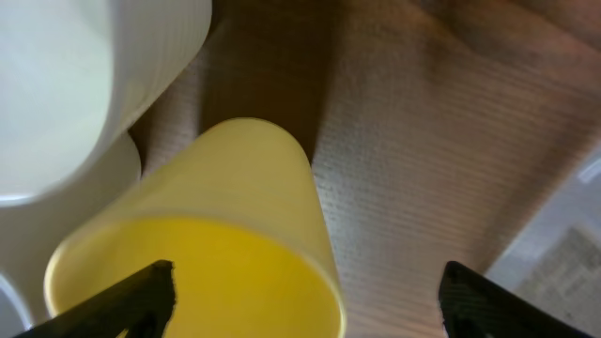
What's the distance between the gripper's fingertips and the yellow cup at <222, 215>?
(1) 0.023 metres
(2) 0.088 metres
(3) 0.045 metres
3

